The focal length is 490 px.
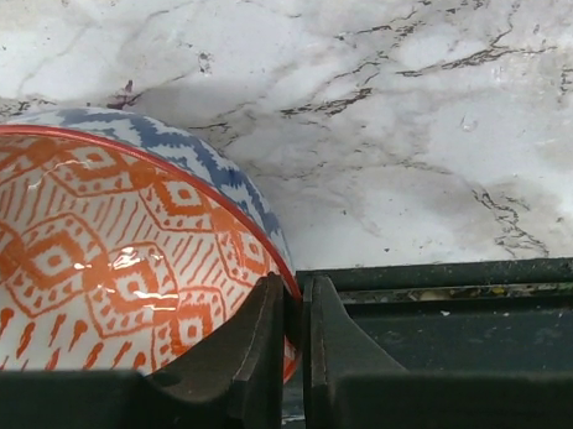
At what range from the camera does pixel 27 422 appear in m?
0.03

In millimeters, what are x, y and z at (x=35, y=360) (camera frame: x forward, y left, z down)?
(166, 84, 49)

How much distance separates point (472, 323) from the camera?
0.664 feet

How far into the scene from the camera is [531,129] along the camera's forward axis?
15.6cm

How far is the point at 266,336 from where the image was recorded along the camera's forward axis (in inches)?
3.75

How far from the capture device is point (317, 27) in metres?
0.15

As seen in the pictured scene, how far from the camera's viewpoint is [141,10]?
15.5 centimetres

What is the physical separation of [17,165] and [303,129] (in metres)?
0.09

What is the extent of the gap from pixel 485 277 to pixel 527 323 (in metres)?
0.03

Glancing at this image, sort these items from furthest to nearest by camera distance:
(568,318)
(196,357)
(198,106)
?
(568,318) > (198,106) > (196,357)

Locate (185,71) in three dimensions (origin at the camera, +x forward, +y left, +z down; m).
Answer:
(0.163, 0.033, -0.047)

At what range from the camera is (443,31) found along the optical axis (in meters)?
0.14

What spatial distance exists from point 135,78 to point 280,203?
66 millimetres

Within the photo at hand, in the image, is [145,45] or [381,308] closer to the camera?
[145,45]

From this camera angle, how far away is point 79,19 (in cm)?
15.9

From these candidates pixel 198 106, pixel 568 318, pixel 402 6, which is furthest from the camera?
pixel 568 318

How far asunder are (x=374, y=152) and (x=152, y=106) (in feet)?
0.26

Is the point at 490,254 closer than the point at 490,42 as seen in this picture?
No

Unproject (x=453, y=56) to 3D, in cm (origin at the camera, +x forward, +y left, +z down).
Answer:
(14.9, -5.2, -4.9)

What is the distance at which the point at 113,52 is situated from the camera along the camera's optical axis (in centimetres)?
16.3

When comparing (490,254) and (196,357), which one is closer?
(196,357)

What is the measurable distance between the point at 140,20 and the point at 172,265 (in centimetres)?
8.3

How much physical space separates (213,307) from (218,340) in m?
0.09
